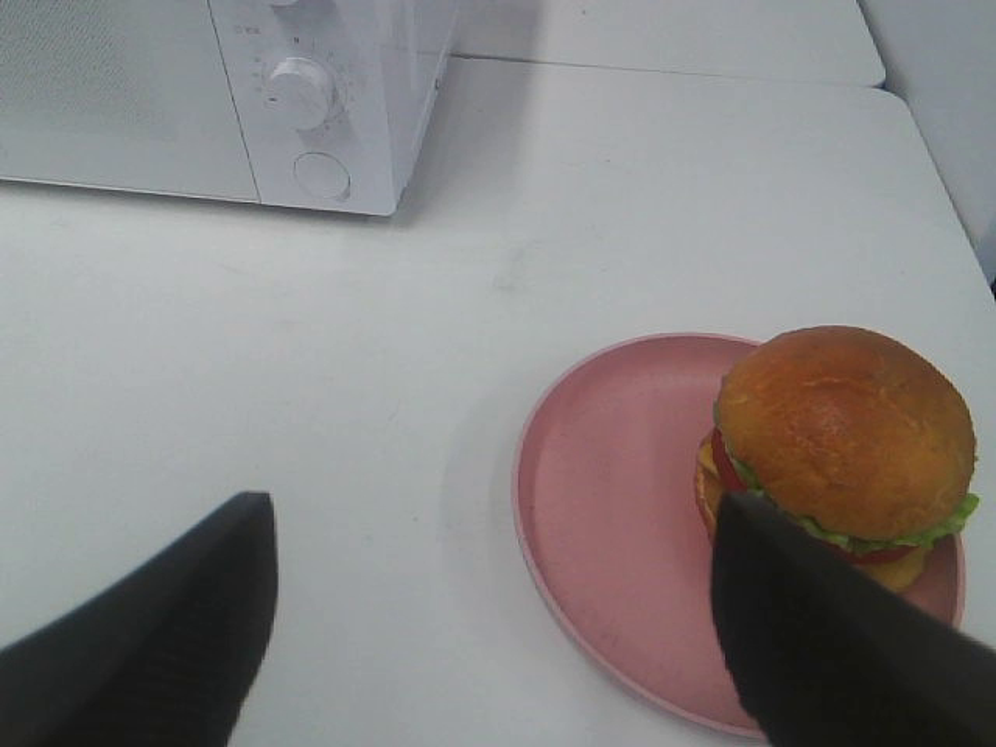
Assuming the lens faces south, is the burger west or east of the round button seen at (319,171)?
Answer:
west
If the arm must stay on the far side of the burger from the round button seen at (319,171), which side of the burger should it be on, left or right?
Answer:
right
